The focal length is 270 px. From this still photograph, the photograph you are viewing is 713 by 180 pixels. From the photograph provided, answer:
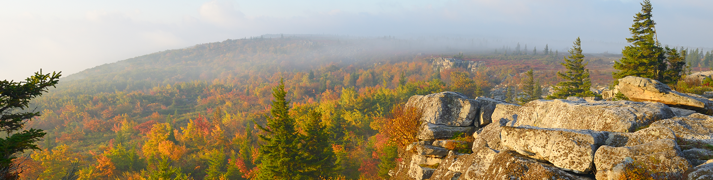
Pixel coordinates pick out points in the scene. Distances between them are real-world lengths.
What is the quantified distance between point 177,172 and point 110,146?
1743 inches

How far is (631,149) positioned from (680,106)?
932cm

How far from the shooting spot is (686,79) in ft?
99.0

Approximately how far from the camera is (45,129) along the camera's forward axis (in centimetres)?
7119

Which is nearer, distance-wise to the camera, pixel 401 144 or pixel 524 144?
pixel 524 144

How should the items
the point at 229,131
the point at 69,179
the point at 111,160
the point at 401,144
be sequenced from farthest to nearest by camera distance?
the point at 229,131, the point at 111,160, the point at 401,144, the point at 69,179

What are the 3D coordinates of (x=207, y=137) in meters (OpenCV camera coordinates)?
(-30.69, 9.69, 55.72)

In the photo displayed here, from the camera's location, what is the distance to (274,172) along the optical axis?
21.6m

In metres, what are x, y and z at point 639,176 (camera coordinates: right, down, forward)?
(6.97, 2.12, 6.67)

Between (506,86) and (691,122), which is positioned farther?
(506,86)

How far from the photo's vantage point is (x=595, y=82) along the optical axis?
209 feet

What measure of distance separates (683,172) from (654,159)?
1.78 ft

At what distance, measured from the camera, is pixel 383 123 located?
45250 millimetres

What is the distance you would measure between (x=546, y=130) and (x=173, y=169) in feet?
81.8

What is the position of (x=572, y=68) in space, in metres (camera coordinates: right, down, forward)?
(28.76, -2.87, 36.00)

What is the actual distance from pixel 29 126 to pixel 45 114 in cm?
490

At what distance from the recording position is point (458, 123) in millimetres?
19688

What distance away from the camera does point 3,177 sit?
8.10 metres

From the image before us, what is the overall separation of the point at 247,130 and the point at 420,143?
36902 mm

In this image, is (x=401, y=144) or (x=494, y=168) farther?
(x=401, y=144)

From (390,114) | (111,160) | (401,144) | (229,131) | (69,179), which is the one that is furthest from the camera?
(229,131)

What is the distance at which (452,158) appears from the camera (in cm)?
1483

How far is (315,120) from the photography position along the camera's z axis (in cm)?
2459
